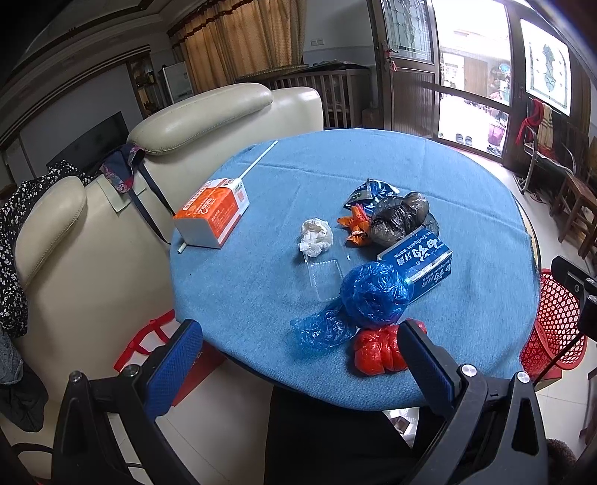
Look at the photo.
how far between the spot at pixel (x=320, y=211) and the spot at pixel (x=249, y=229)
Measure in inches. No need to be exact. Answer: 5 inches.
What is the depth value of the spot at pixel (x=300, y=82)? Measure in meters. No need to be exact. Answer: 1.83 meters.
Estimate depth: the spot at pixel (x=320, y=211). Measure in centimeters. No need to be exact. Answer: 43 centimeters.
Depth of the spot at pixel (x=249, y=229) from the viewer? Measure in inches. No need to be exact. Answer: 17 inches.
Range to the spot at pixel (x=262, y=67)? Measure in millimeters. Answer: 2430 millimeters.
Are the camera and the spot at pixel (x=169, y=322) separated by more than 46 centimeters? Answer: Yep.
